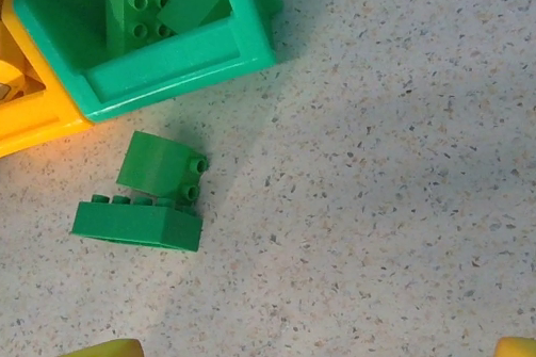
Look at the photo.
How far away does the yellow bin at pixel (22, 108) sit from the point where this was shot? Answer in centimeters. About 24.9 cm.
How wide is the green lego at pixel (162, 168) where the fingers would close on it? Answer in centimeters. About 4.1 cm.
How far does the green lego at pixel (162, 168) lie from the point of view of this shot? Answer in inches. About 8.9 in.
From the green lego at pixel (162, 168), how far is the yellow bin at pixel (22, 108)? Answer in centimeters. About 10.3 cm.
